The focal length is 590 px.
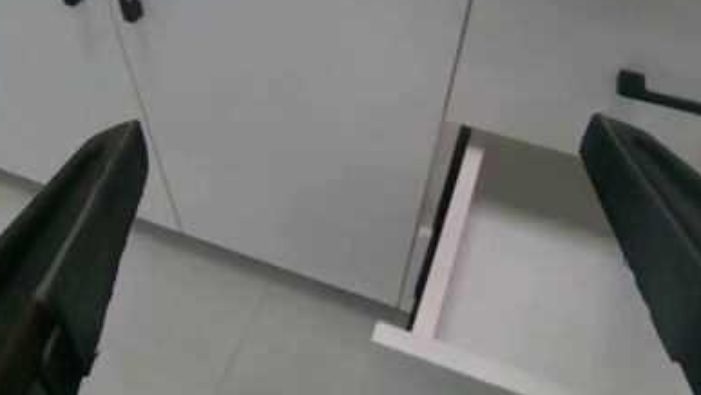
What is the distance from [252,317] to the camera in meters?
1.007

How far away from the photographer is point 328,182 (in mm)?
750

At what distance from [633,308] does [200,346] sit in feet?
2.120

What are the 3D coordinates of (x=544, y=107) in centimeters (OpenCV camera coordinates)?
(17.8, -8.4, 55.4)

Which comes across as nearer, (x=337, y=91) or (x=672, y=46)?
(x=672, y=46)

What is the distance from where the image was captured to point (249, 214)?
2.857 feet

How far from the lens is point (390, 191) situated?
725 mm

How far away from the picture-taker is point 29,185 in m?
1.135

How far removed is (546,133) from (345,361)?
0.554 meters

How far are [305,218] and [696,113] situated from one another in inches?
19.59

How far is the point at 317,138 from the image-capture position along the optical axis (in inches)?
27.21

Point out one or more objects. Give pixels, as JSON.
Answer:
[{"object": "drawer", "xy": [444, 312]}]

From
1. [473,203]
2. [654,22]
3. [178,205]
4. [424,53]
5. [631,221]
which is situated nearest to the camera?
[631,221]

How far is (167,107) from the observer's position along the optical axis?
0.734 metres

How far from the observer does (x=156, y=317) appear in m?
0.997

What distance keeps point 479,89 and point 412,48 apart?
76 millimetres

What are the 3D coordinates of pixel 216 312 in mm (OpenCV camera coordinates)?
(-231, 194, 1009)

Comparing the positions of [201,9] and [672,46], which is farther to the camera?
[201,9]
